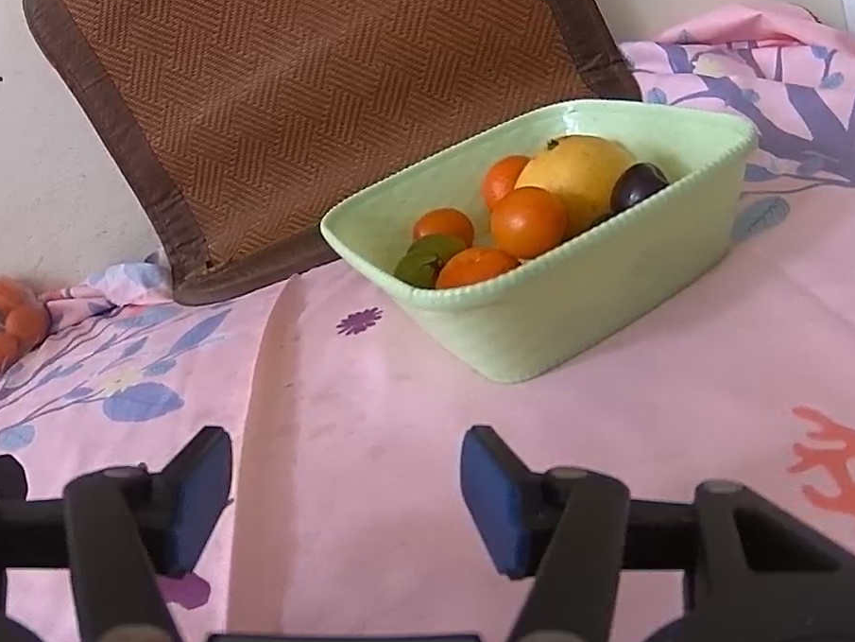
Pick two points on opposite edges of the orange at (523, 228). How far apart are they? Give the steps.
True size ≈ 3.0 cm
Edges: (503, 249), (556, 197)
Size in the image = √((556 − 503)² + (249 − 197)²) = 74 px
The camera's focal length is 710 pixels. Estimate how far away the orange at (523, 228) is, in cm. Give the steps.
Distance = focal length × true size / size in the image = 710 × 3.0 / 74 = 28.8 cm
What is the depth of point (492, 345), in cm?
25.5
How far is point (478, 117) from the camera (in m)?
0.52
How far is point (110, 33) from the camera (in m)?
0.51
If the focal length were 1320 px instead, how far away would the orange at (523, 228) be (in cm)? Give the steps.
Distance = focal length × true size / size in the image = 1320 × 3.0 / 74 = 53.5 cm
